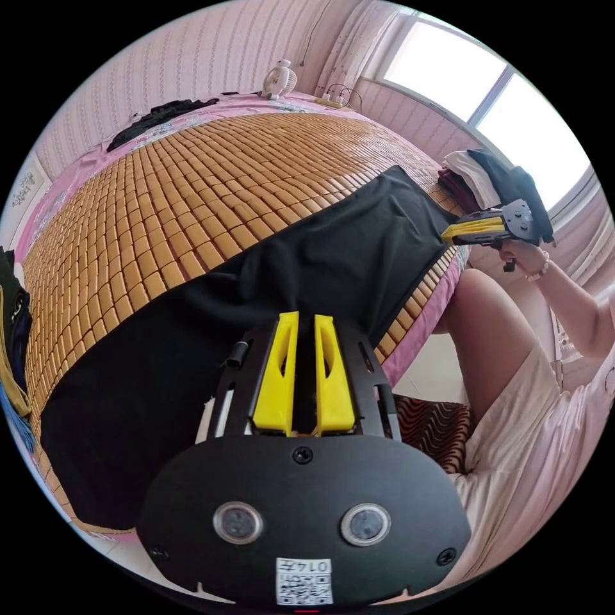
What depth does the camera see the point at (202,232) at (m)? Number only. 0.223
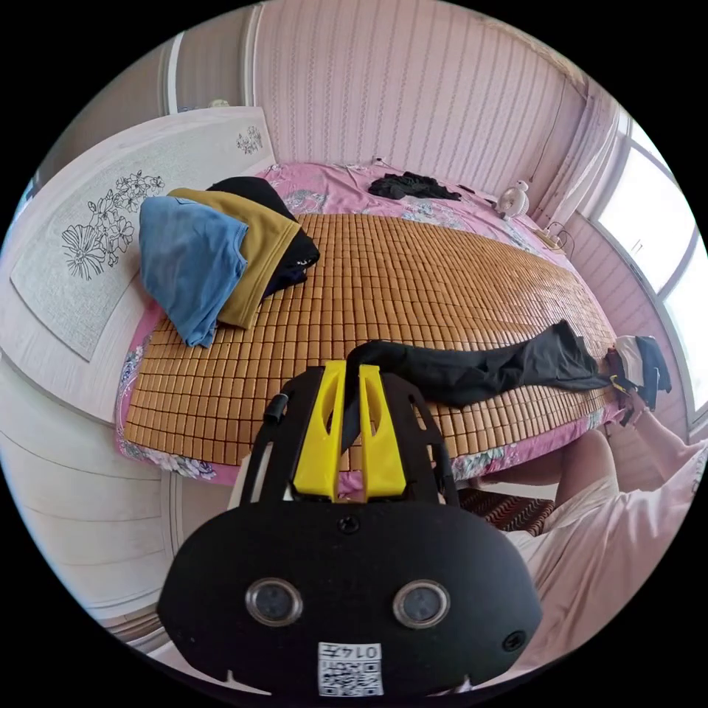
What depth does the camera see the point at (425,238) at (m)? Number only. 0.765
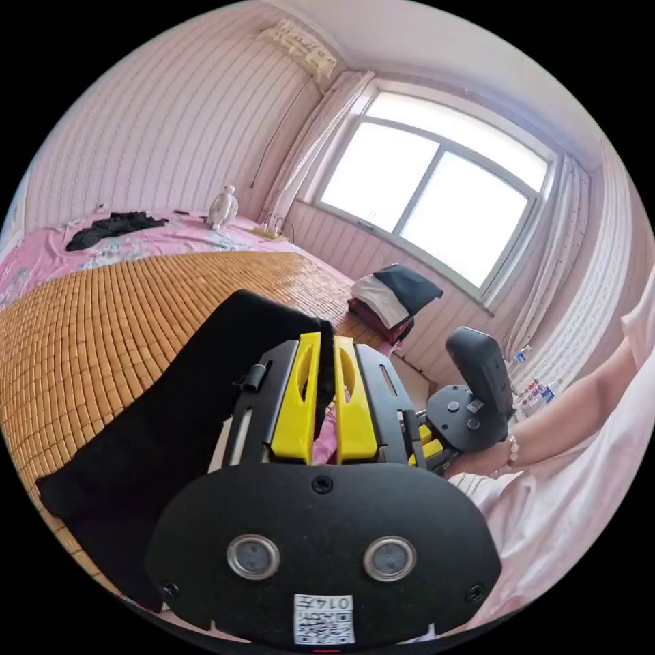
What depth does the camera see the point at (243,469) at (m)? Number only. 0.048
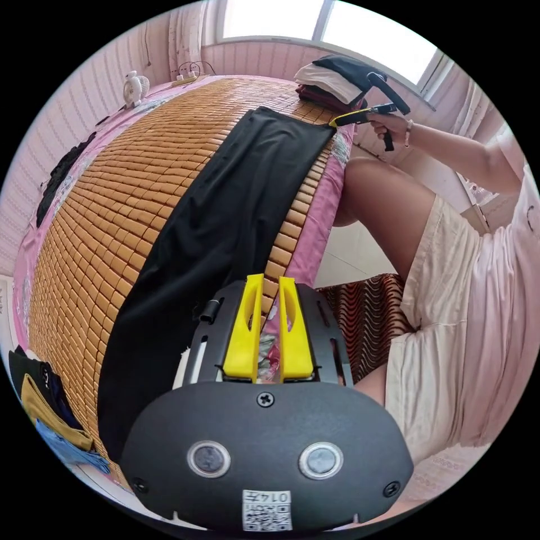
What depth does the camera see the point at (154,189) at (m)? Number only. 0.276
